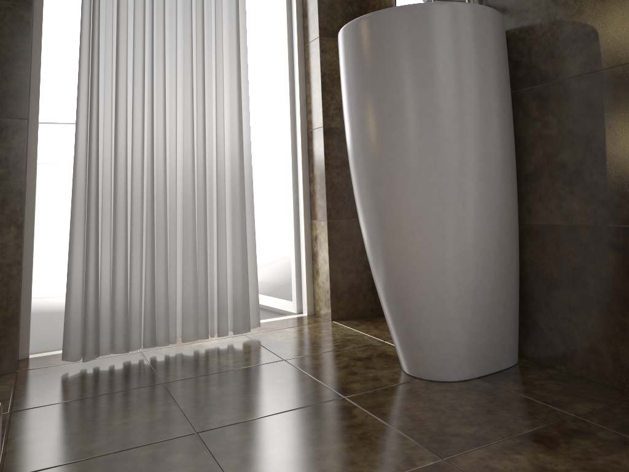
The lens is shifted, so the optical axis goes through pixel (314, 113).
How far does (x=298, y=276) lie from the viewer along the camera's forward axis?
2111mm

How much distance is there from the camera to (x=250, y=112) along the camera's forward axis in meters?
2.50

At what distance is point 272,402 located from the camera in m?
1.18

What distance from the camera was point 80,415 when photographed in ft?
3.78

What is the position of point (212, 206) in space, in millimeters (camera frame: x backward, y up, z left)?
(-1760, -306, 339)

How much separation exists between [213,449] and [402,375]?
1.76ft

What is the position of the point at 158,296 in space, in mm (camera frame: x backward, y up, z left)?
(-1621, -557, 477)

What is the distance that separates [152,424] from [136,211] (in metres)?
0.67

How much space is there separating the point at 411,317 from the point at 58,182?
3.28 meters

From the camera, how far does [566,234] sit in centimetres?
131

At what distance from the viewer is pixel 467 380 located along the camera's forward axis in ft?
4.17

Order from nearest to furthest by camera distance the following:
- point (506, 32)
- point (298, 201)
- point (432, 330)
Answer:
1. point (432, 330)
2. point (506, 32)
3. point (298, 201)

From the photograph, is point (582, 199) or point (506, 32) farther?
point (506, 32)

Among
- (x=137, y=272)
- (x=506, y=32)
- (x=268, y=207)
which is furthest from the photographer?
(x=268, y=207)

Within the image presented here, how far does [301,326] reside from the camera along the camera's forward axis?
1.87m

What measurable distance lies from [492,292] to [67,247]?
3360 millimetres

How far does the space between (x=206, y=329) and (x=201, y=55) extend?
2.93ft

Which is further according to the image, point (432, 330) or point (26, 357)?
point (26, 357)

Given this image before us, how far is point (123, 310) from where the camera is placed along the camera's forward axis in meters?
1.56

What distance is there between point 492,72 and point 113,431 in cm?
114

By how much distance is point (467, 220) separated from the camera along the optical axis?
4.05ft

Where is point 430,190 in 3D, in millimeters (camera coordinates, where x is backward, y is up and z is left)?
(-1235, -179, -271)

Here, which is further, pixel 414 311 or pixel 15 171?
pixel 15 171
